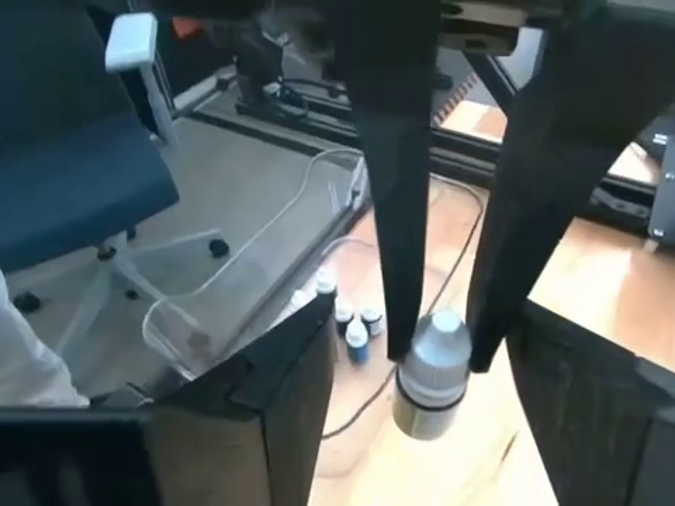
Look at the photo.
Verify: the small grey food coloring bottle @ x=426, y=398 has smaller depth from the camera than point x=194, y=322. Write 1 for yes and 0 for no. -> 1
